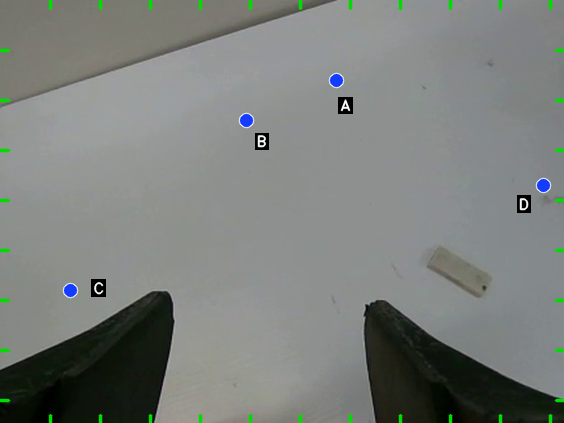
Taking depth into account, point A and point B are 10.7 centimetres apart.
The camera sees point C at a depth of 45.0 centimetres.
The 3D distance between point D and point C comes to 45.8 centimetres.
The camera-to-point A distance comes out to 54.8 centimetres.
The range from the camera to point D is 49.6 centimetres.
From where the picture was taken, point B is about 52.6 centimetres away.
